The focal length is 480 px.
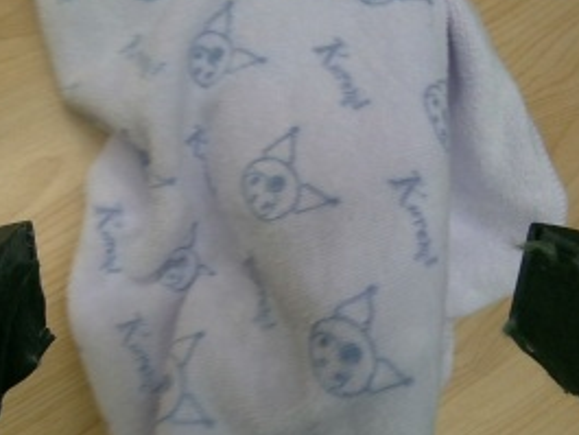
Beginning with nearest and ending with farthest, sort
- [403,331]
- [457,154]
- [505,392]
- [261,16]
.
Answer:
[403,331] → [261,16] → [457,154] → [505,392]

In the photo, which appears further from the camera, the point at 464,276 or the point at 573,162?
the point at 573,162

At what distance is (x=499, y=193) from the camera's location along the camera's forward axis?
0.652ft

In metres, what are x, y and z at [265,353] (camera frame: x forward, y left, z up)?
(0.142, 0.008, -0.041)

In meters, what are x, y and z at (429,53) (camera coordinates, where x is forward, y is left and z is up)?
(0.161, -0.044, 0.053)

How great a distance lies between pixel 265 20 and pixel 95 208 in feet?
0.285

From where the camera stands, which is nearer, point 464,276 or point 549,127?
point 464,276

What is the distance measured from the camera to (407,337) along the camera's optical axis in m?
0.135

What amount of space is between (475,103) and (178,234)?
12.3 centimetres

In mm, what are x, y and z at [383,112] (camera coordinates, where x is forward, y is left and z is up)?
(150, -28, 32)

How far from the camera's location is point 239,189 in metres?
0.149

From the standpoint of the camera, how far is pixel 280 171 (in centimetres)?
14.5

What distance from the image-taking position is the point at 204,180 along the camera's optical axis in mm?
158

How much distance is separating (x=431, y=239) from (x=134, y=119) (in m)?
0.102

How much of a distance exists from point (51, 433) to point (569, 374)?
0.547 ft

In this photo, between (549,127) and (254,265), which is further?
(549,127)

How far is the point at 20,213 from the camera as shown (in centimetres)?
16.7

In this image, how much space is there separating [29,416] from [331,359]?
117mm

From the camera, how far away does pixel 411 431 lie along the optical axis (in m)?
0.135

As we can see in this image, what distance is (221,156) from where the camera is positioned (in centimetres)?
15.2

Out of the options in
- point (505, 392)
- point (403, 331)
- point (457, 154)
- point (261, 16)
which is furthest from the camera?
point (505, 392)

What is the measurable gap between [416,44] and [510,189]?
74 millimetres

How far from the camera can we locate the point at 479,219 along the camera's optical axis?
0.205 metres
